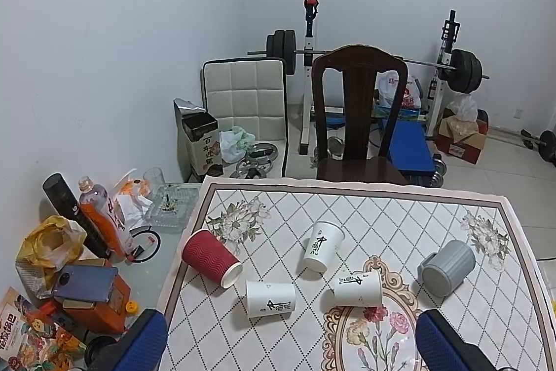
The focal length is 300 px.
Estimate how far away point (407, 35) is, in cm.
187.3
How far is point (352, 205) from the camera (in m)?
0.76
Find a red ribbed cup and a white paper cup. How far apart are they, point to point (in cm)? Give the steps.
Red ribbed cup: at (206, 254), depth ≈ 58.2 cm
White paper cup: at (326, 238), depth ≈ 61.6 cm
Gap in the image plane ≈ 24.2 cm
Depth gap = 61.6 - 58.2 = 3.4 cm
Total distance = sqrt(gap in the image plane^2 + depth gap^2) = sqrt(24.2^2 + 3.4^2) = 24.4 cm
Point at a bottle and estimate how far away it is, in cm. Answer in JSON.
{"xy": [96, 205], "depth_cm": 54.4}
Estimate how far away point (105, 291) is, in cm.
46.1
